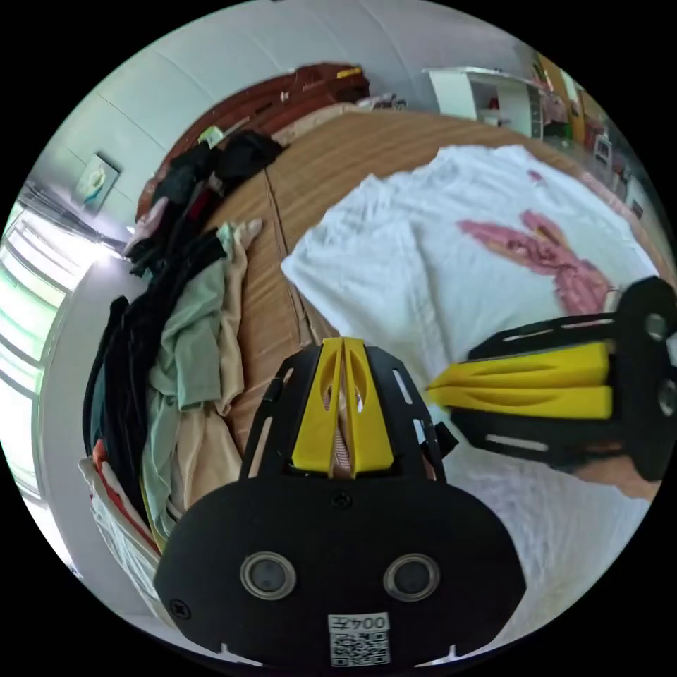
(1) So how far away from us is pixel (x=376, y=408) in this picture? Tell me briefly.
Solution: Roughly 79 mm from the viewpoint.
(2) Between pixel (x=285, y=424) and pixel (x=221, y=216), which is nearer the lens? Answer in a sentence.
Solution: Pixel (x=285, y=424) is closer.
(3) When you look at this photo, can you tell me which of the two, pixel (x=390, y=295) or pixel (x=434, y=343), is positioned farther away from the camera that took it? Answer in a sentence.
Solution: I think pixel (x=390, y=295).
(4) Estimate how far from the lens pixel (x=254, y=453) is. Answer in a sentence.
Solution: It's 63 mm away.
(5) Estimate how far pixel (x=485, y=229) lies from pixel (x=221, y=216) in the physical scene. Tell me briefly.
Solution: Estimated: 1089 mm.
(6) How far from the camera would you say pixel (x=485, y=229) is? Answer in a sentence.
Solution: I'd say 213 mm.
